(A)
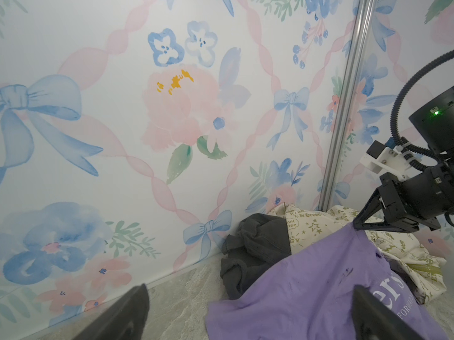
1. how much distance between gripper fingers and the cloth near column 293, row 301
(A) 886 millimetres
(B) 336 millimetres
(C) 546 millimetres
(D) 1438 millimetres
B
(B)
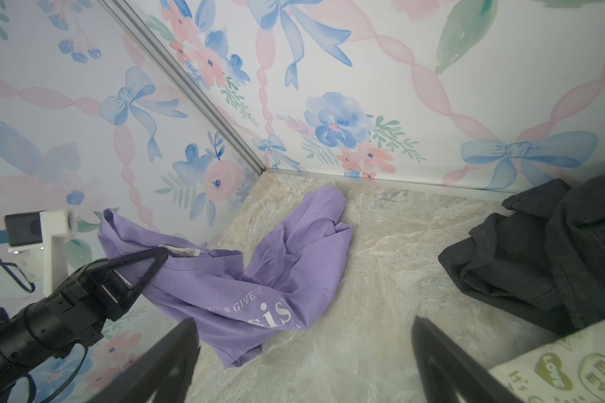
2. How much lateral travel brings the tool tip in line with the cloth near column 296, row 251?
Left: 15 millimetres.
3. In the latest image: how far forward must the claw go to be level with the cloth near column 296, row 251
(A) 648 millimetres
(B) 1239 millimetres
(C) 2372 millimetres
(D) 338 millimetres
D
